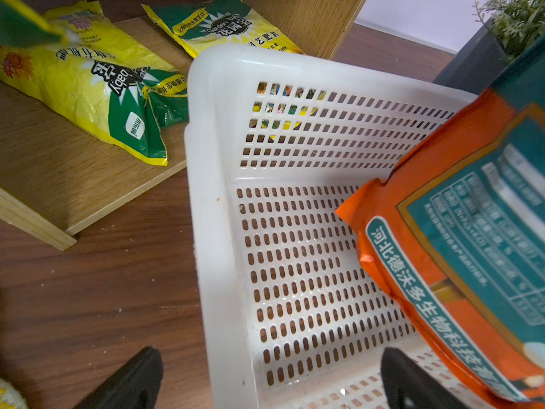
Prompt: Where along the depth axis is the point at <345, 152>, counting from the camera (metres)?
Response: 0.24 m

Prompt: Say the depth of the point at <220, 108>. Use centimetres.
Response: 16 cm

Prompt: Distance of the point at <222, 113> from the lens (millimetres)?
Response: 168 mm

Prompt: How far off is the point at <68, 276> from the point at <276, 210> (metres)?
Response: 0.18 m

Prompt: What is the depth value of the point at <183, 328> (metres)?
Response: 0.18 m

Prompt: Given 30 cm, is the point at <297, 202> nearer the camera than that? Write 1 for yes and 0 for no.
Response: 1

